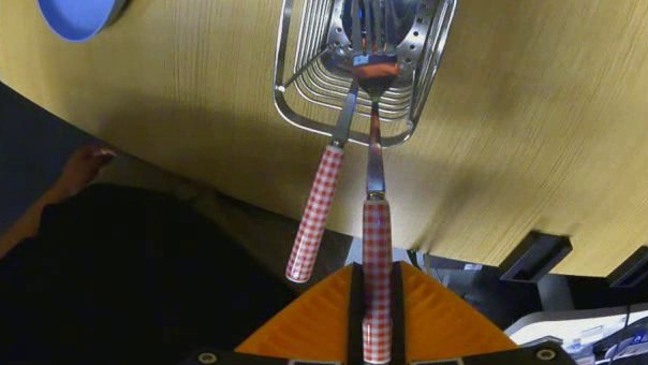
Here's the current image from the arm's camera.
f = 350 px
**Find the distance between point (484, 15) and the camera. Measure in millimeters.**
~189 millimetres

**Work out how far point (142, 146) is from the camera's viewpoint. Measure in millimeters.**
~384 millimetres

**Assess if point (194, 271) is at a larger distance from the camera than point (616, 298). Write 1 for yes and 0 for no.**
0

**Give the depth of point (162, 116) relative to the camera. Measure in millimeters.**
~339 millimetres

